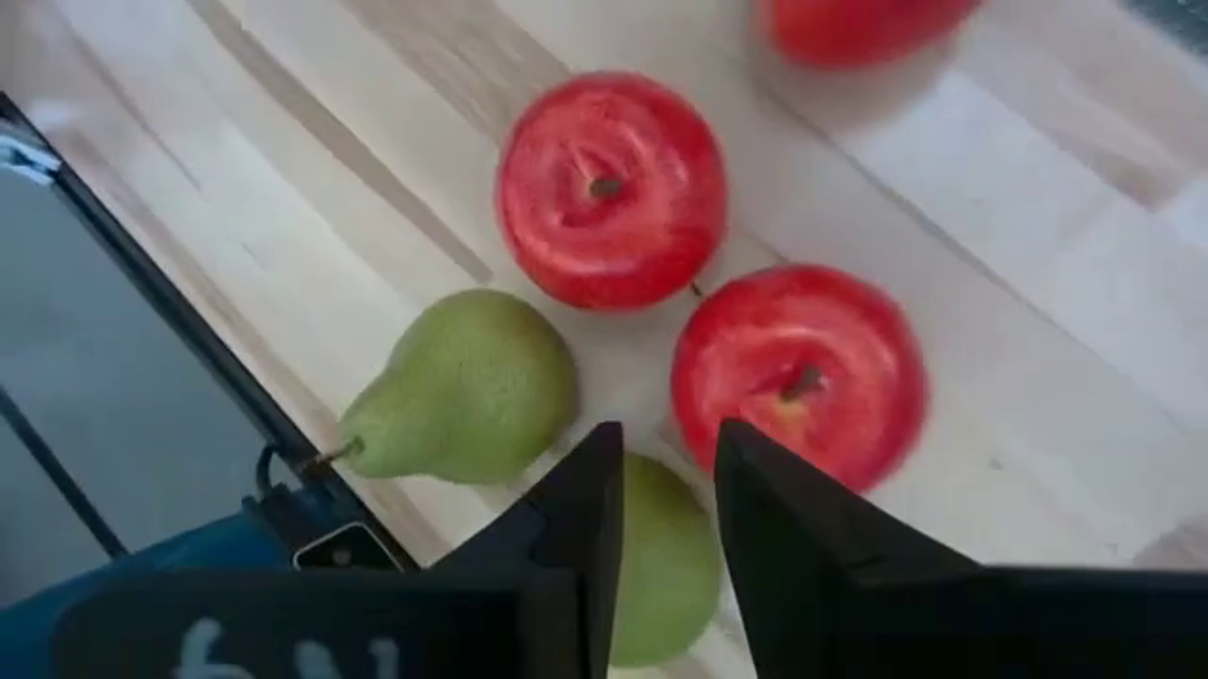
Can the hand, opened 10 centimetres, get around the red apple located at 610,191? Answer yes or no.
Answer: yes
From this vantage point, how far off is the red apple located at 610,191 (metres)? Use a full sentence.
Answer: Seen from the camera, the red apple located at 610,191 lies at a depth of 0.188 metres.
